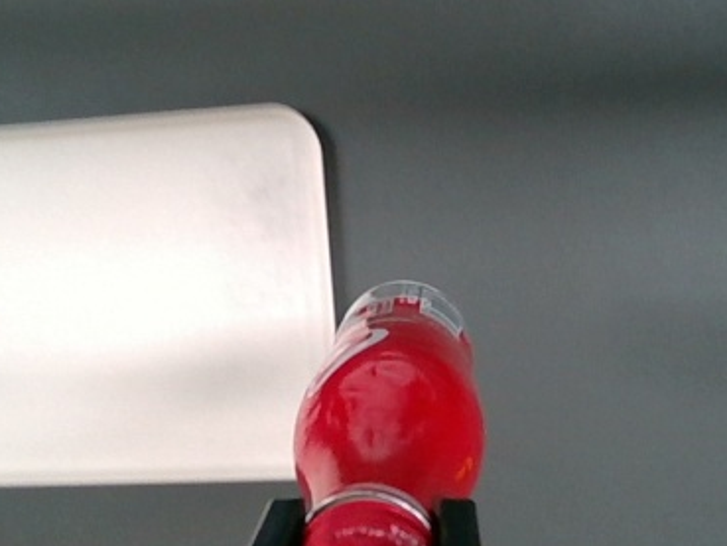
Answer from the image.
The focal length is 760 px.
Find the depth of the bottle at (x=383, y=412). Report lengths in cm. 17.7 centimeters.
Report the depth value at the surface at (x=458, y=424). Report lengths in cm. Around 18.3 centimeters.
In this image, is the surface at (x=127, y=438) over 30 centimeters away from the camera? Yes
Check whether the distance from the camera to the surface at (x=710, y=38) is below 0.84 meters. Yes
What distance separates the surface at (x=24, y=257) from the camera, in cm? I'd say 58.2 centimeters.
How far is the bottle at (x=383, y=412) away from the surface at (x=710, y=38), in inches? Looks like 17.3 inches.
